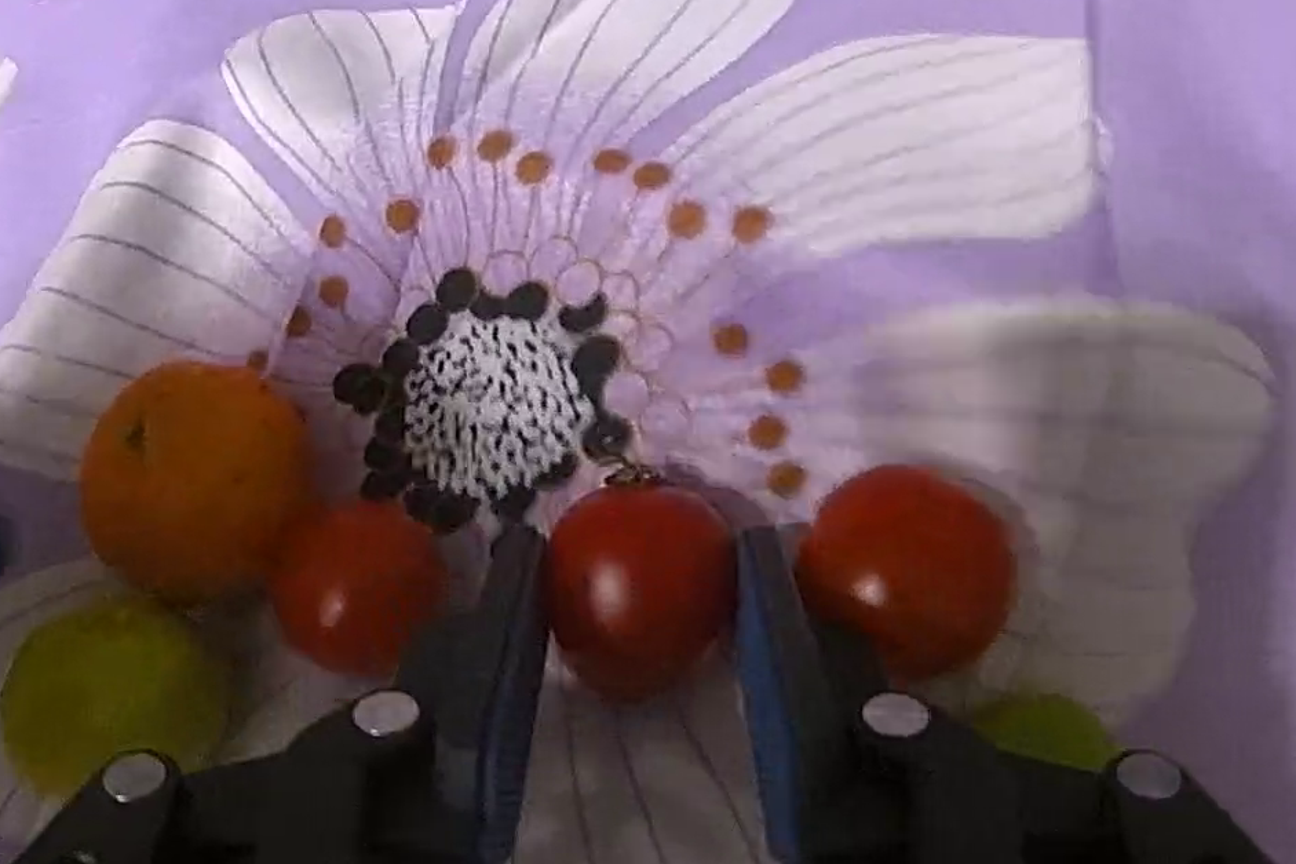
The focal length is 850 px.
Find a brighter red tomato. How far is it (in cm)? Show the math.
Location: (639, 564)
Opposite edges: (564, 654), (711, 507)
Size in the image = √((711 − 564)² + (654 − 507)²) = 208 px
Physical size ≈ 2.9 cm
Depth = focal length × physical size / size in the image = 850 × 2.9 / 208 = 11.9 cm
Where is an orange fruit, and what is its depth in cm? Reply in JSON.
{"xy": [196, 471], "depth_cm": 11.6}
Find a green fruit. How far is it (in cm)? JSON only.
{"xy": [110, 677], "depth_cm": 10.3}
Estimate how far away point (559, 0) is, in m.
0.169
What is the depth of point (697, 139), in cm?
13.8
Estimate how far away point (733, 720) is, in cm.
12.0
